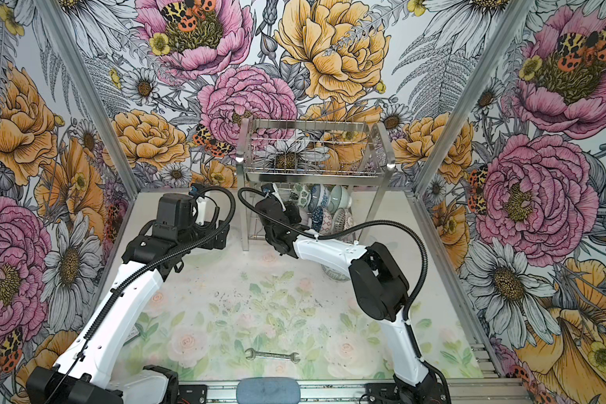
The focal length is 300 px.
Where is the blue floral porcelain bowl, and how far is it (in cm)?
(324, 193), 105.3 cm
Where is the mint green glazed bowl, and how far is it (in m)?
(339, 197), 1.052 m
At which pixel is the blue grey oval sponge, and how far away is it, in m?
(250, 392), 0.745 m
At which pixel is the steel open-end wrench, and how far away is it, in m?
(254, 353), 0.822 m
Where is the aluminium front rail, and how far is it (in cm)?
(471, 399), 78.3 cm
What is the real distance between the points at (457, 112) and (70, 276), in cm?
131.2
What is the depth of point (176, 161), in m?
1.149
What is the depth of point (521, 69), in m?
0.784
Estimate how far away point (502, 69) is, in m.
0.843
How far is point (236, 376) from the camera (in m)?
0.792
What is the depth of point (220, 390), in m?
0.785
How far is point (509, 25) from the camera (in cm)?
79.1
